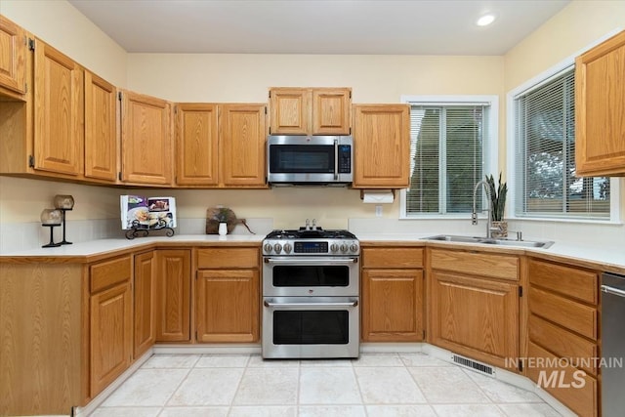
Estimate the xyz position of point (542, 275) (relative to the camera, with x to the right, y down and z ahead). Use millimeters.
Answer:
(1401, 411, 1915)

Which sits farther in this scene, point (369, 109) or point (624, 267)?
point (369, 109)

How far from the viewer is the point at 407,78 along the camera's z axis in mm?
3186

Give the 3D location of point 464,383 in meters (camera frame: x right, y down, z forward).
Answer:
(1.04, 1.20, 2.15)

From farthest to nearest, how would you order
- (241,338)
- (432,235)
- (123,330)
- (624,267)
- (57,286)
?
(432,235) → (241,338) → (123,330) → (57,286) → (624,267)

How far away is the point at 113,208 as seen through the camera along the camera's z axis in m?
2.96

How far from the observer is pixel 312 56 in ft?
10.4

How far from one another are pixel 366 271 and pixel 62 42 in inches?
114

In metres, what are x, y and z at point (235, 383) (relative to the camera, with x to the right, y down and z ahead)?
(-0.53, 1.20, 2.16)

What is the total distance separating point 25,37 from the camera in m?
1.68

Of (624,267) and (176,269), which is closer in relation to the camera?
(624,267)

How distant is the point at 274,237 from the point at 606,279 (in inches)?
79.0

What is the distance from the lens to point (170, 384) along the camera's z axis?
7.04ft

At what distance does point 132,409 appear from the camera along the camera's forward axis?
73.9 inches

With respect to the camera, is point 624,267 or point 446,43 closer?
point 624,267

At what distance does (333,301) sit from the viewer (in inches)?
97.3

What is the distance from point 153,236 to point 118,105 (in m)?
1.18

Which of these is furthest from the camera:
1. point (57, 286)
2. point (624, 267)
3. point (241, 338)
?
point (241, 338)

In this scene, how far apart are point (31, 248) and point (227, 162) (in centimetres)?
147

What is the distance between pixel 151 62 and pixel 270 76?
3.90 ft

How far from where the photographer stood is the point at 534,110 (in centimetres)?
281

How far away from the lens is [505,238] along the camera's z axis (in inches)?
105

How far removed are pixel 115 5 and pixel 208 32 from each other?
692 mm
